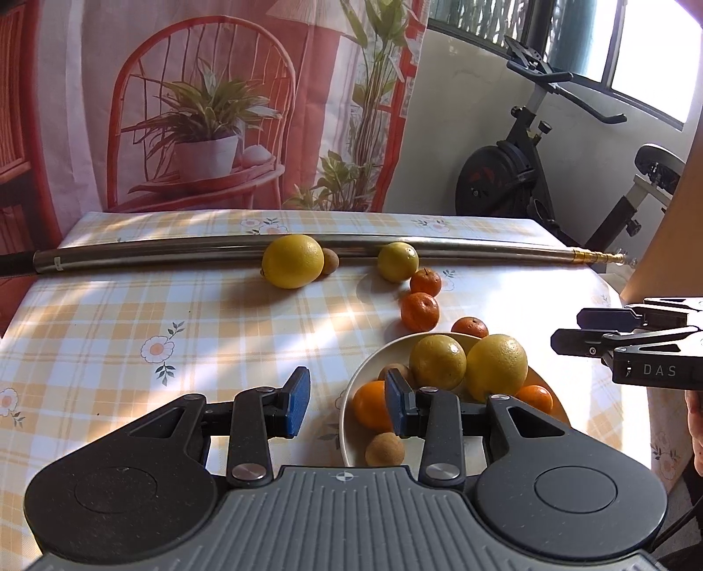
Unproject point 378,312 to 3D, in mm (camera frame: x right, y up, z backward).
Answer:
(33, -15, -331)

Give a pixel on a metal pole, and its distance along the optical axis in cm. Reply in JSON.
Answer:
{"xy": [234, 251], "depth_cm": 34.5}

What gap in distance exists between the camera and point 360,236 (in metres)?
0.386

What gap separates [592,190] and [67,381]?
1.570 meters

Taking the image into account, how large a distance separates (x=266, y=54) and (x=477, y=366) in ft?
2.144

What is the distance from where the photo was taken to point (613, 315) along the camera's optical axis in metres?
0.192

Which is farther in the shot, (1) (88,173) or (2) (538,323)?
(1) (88,173)

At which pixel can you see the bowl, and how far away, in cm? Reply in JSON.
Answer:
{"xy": [352, 395], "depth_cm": 21.9}

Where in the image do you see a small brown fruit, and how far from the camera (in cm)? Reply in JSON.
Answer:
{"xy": [330, 262], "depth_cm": 35.5}

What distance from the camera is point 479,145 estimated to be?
1.430m

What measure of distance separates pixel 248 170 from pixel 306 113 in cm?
20.2

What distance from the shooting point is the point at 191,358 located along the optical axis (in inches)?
9.75

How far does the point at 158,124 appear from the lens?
44.7 cm

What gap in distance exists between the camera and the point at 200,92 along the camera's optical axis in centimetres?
46.6

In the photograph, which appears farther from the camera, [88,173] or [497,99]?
[497,99]

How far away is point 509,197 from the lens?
1156 mm

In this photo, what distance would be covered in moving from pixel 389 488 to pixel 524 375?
225 mm

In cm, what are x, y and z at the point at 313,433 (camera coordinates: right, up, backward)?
(-2.3, -9.6, -21.8)

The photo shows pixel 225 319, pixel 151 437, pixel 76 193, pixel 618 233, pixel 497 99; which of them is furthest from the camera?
pixel 497 99

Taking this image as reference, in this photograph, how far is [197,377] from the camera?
9.26 inches
